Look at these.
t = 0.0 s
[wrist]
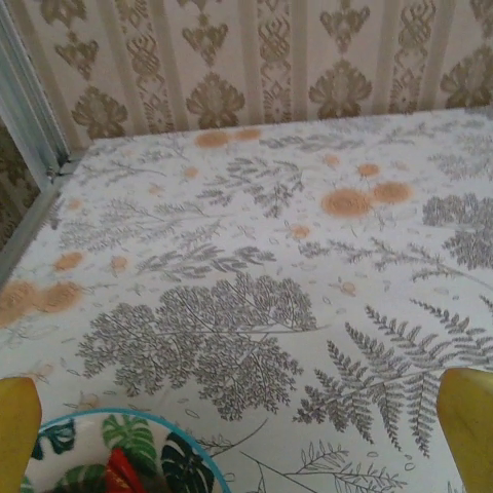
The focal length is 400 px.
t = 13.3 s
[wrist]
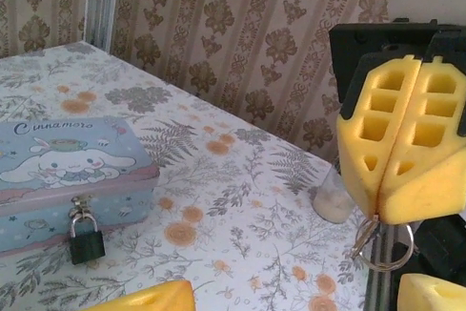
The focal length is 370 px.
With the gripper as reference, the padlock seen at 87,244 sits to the left.
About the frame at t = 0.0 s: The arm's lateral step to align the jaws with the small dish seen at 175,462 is 2.4 centimeters to the left.
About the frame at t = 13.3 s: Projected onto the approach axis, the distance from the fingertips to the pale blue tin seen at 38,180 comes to 24.8 centimeters.
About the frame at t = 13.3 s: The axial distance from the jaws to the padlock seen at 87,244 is 23.8 centimeters.
